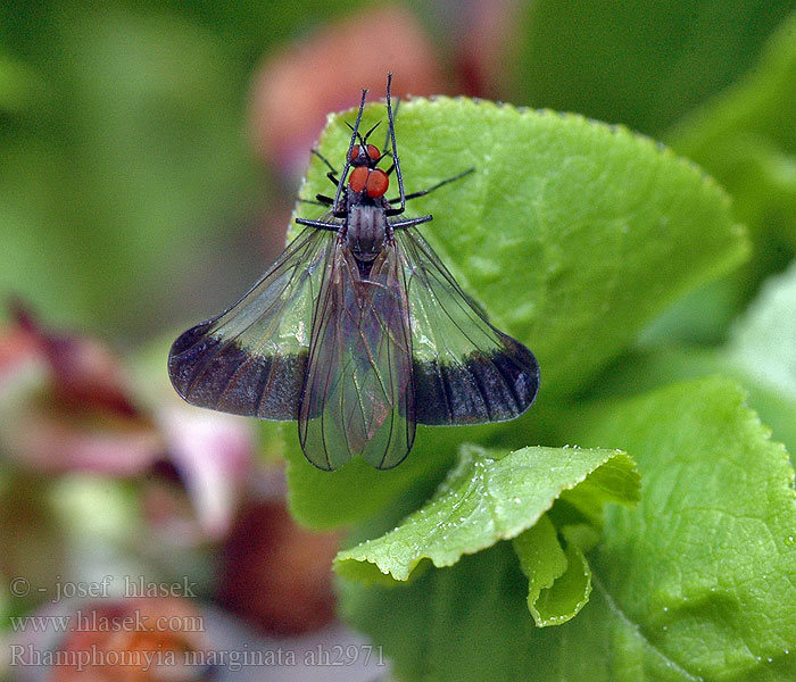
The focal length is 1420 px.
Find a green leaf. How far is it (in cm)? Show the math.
Location: (556, 224)
Endpoints: (328, 125), (716, 275)
Span in pixels = √((716 - 328)² + (275 - 125)²) = 416 px
True span ≈ 1.5 cm
Depth = focal length · true span / span in pixels = 1420 · 1.5 / 416 = 5.1 cm
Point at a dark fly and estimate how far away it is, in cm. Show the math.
Location: (356, 331)
Endpoints: (172, 348), (527, 348)
Span in pixels = 527 - 172 = 355 px
True span ≈ 1.2 cm
Depth = focal length · true span / span in pixels = 1420 · 1.2 / 355 = 4.8 cm
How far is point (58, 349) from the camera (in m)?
0.061
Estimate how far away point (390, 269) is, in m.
0.052
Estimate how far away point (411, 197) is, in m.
0.050
